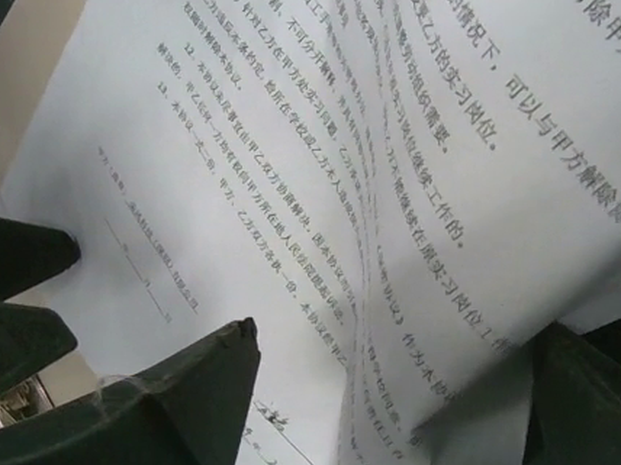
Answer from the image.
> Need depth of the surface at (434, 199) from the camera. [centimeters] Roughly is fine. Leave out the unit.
13
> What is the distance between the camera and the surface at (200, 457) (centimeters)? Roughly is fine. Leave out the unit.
11
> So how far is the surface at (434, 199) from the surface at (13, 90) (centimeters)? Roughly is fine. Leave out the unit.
19
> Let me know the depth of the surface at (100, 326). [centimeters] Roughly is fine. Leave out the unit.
26
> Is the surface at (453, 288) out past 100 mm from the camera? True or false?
True
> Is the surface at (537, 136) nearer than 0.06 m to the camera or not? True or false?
False
